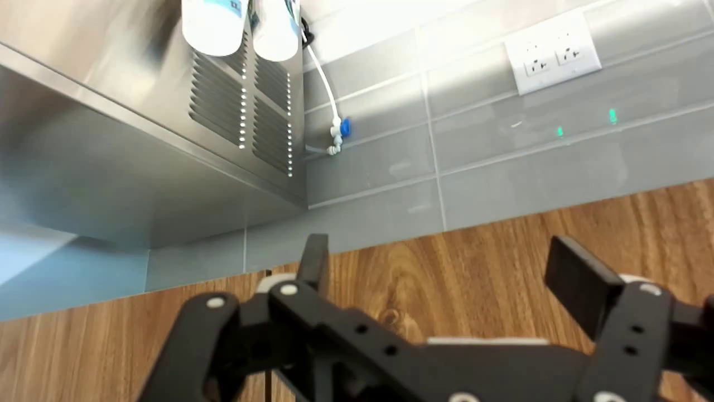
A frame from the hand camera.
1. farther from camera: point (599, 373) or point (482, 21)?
point (482, 21)
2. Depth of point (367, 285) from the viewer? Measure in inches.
11.6
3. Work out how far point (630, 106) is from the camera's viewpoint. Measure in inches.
21.3
